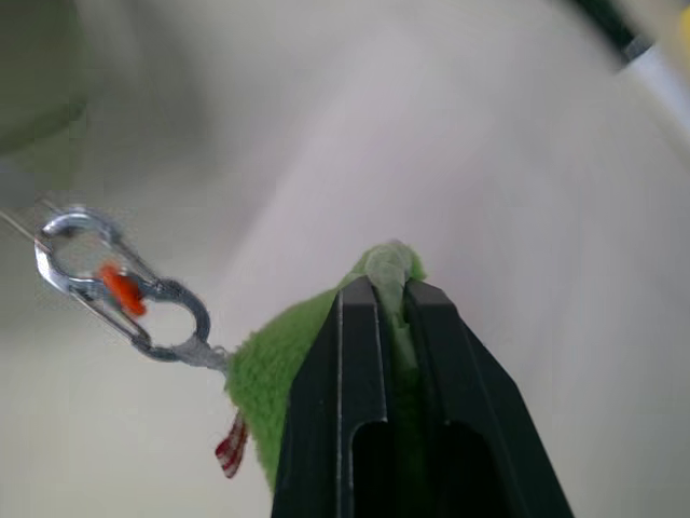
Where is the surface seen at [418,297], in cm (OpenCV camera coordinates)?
(1.5, 0.7, 8.3)

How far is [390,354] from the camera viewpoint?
7.3cm

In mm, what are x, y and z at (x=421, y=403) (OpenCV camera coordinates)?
(13, 23, 67)

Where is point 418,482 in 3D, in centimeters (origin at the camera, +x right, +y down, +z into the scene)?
(1.2, 3.4, 6.4)

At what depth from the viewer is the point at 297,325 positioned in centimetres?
9.4

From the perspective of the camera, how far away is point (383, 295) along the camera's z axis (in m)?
0.09

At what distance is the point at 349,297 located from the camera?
3.30 inches

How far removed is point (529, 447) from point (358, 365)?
27 millimetres

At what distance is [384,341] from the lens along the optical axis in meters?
0.07

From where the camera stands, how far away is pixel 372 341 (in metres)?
0.07

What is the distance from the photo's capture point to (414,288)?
89 mm

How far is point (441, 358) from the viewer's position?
68 millimetres

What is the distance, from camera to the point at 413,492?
0.06m
